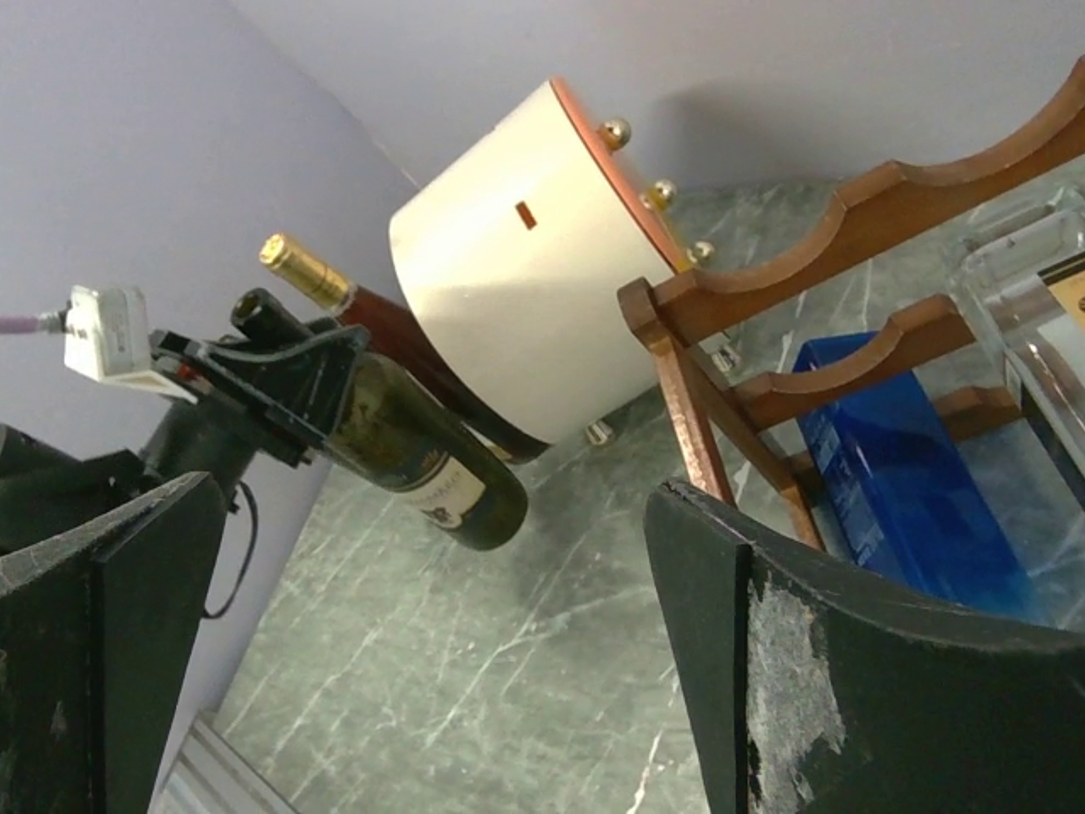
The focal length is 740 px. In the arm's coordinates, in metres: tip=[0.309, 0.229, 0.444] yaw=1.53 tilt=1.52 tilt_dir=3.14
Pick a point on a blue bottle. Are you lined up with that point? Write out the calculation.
Blue bottle: pixel (914, 516)
Going straight down, the gripper lands at: (897, 784)
Gap right in the picture ≈ 0.065 m
Gap up in the picture ≈ 0.118 m
Picture right, in the arm's axes = (cos(yaw), sin(yaw)) = (cos(1.53), sin(1.53)) = (0.041, 0.999)
Picture up, in the arm's axes = (-sin(yaw), cos(yaw)) = (-0.999, 0.041)
Move = gap right × picture right + gap up × picture up = 0.065 × (0.041, 0.999) + 0.118 × (-0.999, 0.041) = (-0.115, 0.070) m
Goal = tip + move = (0.309, 0.229) + (-0.115, 0.070) = (0.194, 0.299) m
Length of the move = √((-0.115)² + 0.070²) = 0.135 m
Lined up (within 0.02 m)? 0.135 ≥ 0.02, so no
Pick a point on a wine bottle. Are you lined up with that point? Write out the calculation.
Wine bottle: pixel (360, 306)
Going straight down, the gripper lands at: (897, 784)
Gap right in the picture ≈ -0.225 m
Gap up in the picture ≈ 0.321 m
Picture right, in the arm's axes = (cos(yaw), sin(yaw)) = (cos(1.53), sin(1.53)) = (0.041, 0.999)
Picture up, in the arm's axes = (-sin(yaw), cos(yaw)) = (-0.999, 0.041)
Move = gap right × picture right + gap up × picture up = -0.225 × (0.041, 0.999) + 0.321 × (-0.999, 0.041) = (-0.330, -0.212) m
Goal = tip + move = (0.309, 0.229) + (-0.330, -0.212) = (-0.021, 0.017) m
Length of the move = √((-0.330)² + (-0.212)²) = 0.392 m
Lined up (within 0.02 m)? 0.392 ≥ 0.02, so no
